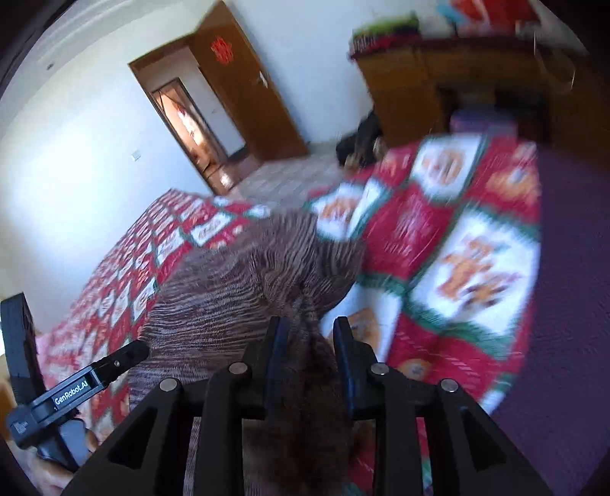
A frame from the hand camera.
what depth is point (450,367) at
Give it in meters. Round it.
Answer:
approximately 0.10 m
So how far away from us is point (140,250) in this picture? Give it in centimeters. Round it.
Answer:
approximately 59 cm
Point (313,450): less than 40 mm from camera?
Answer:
no
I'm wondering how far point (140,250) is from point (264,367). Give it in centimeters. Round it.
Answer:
approximately 72 cm
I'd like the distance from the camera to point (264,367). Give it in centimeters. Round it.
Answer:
approximately 8 cm
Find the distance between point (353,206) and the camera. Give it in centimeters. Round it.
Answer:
approximately 22 cm
